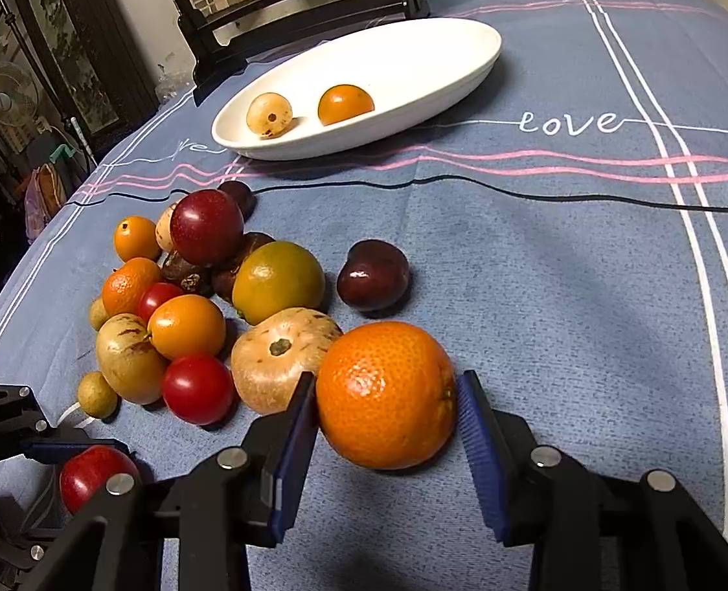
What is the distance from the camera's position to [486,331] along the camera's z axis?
0.469 ft

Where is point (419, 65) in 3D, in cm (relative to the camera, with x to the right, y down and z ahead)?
(4.8, -20.8, 31.6)

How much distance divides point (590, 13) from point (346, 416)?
45.1 cm

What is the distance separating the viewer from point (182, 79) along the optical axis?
1346 mm

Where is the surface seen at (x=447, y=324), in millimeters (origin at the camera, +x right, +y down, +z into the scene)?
(32, 11, 153)

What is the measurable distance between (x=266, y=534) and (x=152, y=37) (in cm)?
185.3

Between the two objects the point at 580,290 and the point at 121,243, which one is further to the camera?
the point at 121,243

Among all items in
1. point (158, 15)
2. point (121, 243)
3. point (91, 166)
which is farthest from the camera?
point (91, 166)

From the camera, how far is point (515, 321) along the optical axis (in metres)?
0.140

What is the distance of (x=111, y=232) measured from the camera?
0.322 meters

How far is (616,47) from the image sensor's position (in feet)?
0.785

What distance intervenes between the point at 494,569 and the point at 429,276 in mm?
121

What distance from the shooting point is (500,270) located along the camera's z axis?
0.507ft

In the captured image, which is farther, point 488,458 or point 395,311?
point 395,311

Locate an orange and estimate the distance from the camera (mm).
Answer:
[385, 394], 101 mm

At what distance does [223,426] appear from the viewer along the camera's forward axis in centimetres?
16.0

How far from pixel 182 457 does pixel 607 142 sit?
0.270 meters

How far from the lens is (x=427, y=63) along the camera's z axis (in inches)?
12.30
